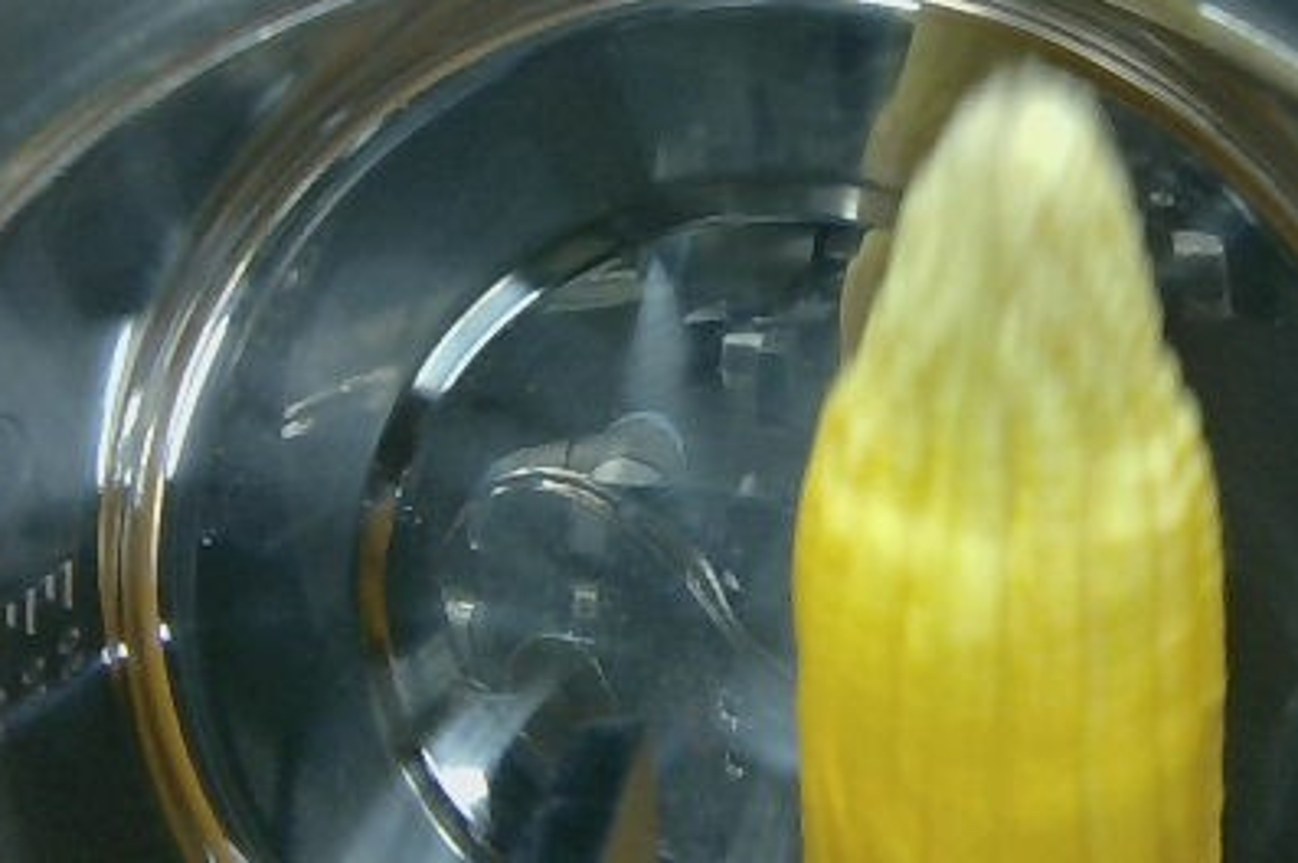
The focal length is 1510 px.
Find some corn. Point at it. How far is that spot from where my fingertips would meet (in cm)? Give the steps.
Where the fingertips would meet: pixel (982, 783), depth: about 16.0 cm
Corn: pixel (1005, 570), depth: about 16.0 cm
Ahead = object depth - fingertip depth = 16.0 - 16.0 = 0.0 cm
Right of the fingertips: about 0.2 cm
Down from the fingertips: about -2.3 cm
Straight-line distance = sqrt(ahead^2 + right^2 + down^2) = sqrt(0.0^2 + 0.2^2 + (-2.3)^2) = 2.3 cm
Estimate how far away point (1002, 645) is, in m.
0.161
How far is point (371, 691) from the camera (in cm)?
24.4
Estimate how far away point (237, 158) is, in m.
0.193
